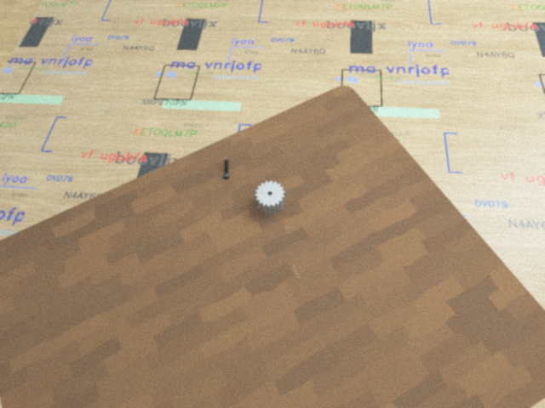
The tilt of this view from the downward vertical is 28°.
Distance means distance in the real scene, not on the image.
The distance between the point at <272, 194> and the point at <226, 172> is 6.9 centimeters.
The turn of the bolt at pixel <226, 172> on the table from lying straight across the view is 88°.
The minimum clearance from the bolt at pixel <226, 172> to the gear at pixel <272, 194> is 4.3 centimeters.
